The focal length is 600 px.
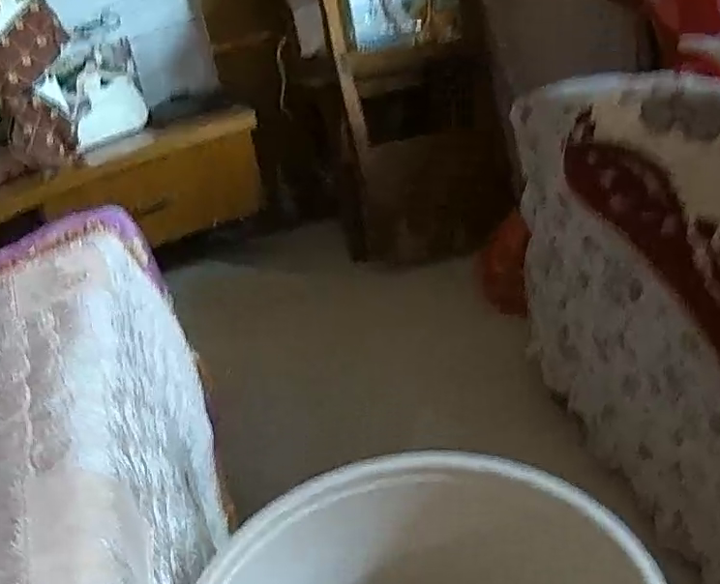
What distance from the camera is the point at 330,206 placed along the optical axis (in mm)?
1845

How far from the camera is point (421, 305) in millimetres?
1318

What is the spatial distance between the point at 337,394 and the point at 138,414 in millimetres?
718

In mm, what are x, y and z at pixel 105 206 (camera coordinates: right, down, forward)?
(-619, -244, 1392)

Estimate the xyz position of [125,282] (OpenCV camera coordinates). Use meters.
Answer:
(-0.227, -0.018, 0.557)

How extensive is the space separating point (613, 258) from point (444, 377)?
491 mm

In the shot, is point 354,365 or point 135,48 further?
point 135,48

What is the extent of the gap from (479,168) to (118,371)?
3.994ft

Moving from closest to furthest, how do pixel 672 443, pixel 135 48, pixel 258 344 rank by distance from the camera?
pixel 672 443 < pixel 258 344 < pixel 135 48

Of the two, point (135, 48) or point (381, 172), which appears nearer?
point (381, 172)

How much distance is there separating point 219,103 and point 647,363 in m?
1.426

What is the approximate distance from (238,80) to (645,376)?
4.803 feet

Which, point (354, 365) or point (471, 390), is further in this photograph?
point (354, 365)

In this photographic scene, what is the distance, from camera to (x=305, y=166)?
181.2 cm

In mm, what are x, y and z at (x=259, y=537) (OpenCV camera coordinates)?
(-60, 144, 331)

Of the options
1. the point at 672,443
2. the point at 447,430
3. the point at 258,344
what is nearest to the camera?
the point at 672,443

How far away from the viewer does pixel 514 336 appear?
1.152 m

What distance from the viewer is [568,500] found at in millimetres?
314

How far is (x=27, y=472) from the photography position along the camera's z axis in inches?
10.97

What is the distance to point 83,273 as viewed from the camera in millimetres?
531

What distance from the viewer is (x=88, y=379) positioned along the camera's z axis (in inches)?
14.17

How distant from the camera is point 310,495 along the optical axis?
355 mm

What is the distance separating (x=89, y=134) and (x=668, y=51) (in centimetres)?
142.6
